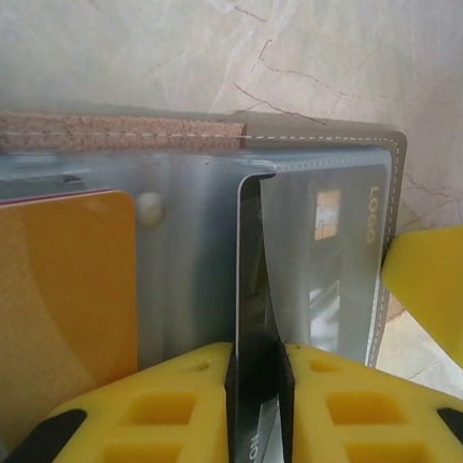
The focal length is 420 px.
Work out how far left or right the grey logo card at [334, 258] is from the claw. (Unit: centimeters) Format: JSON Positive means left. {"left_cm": -2}
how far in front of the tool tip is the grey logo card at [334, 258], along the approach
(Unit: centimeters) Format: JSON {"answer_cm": 2}
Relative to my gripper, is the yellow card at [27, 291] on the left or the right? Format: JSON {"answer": "left"}
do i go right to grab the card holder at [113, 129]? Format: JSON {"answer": false}
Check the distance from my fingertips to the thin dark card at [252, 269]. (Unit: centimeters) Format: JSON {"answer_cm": 3}
